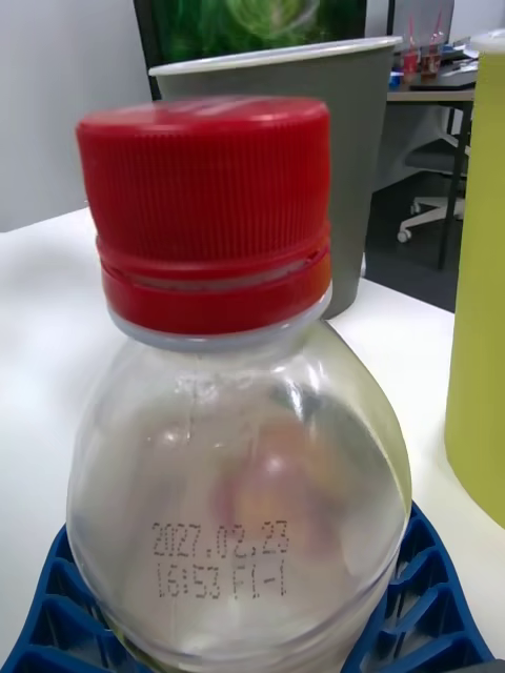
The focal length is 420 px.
Q: What distance is point (438,165) from the camera at (centimetres)? Format: JSON
A: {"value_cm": 196}
Q: distance from camera to point (433,281) (centimetres)? Format: JSON
A: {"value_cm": 189}
Q: From the camera's point of view, is point (403,56) or point (211,39) farther away? Format: JSON
A: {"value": "point (403,56)"}
Q: I'm trying to figure out how much farther back point (436,225) is than point (427,57). Any idea (centimetres)? Format: JSON
A: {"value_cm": 48}
Q: What's the distance to point (43,229) from the camera position (centimetres)? Format: JSON
A: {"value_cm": 76}
Q: Measure the straight-line distance from point (438,165) to point (403,56). Answer in centimetres. Format: JSON
A: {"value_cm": 53}
